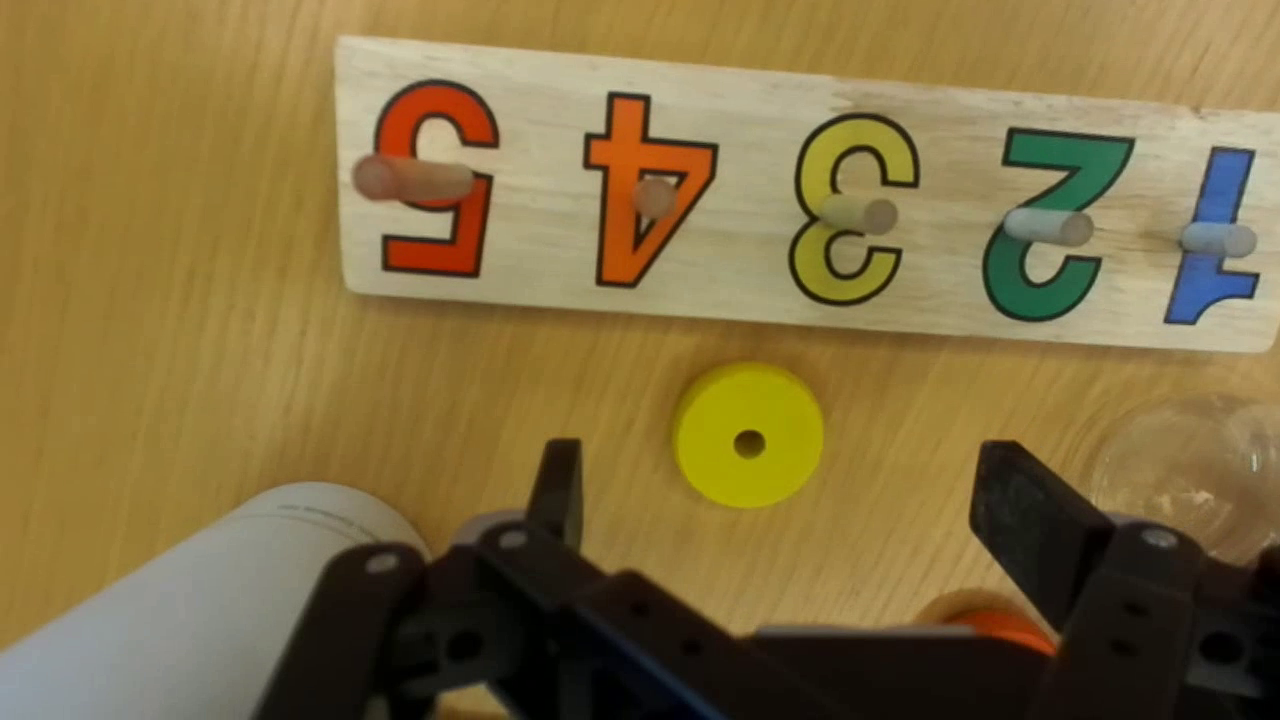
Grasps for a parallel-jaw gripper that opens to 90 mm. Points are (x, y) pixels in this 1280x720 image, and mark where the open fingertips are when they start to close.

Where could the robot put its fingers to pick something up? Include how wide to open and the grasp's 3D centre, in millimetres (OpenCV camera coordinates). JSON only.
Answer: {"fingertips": [[638, 477], [854, 382]], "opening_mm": 59, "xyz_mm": [26, 16, 184]}

